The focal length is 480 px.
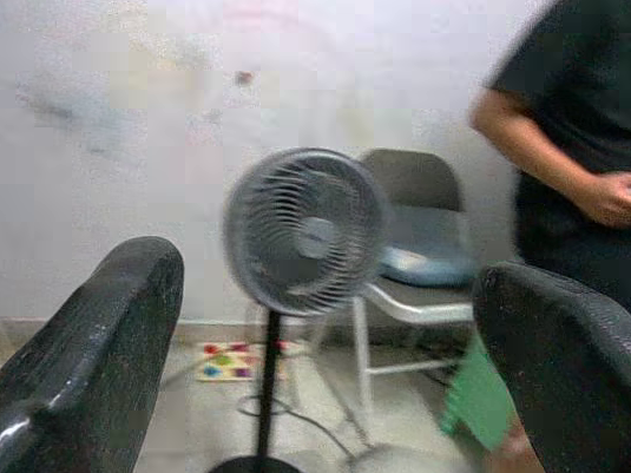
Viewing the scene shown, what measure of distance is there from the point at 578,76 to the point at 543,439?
3.368ft

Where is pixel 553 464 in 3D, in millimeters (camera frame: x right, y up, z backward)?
(38, -36, -77)

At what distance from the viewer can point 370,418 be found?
1255mm

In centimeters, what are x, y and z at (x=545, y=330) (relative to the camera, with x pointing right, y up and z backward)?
(3.8, -1.6, -7.9)

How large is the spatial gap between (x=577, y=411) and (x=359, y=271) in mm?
665

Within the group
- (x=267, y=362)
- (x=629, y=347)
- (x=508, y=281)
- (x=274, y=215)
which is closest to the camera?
(x=629, y=347)

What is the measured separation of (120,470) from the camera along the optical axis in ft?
0.230

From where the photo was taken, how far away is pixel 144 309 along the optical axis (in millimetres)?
74

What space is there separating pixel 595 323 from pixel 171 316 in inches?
2.87

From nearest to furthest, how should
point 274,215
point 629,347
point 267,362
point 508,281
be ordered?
point 629,347, point 508,281, point 274,215, point 267,362

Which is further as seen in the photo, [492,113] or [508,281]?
[492,113]

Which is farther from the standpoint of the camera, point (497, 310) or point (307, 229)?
point (307, 229)

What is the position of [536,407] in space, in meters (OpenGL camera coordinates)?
(0.038, -0.029, -0.082)

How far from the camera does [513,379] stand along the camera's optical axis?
91 millimetres

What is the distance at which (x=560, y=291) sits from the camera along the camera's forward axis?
79 millimetres

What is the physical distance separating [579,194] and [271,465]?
2.782 feet

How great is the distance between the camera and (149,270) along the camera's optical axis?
79mm

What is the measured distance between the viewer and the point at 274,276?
698 millimetres

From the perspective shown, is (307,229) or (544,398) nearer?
(544,398)

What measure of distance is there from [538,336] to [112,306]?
0.225ft

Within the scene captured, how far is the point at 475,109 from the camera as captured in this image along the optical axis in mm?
1020

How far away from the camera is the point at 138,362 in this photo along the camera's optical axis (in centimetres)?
7.3

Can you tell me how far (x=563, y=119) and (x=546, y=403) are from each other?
102.7 cm
